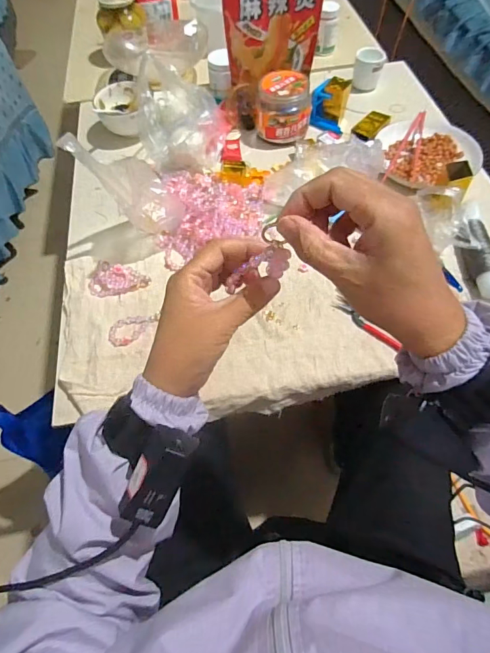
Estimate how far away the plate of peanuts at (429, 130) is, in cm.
77.9
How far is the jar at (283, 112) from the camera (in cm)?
81.0
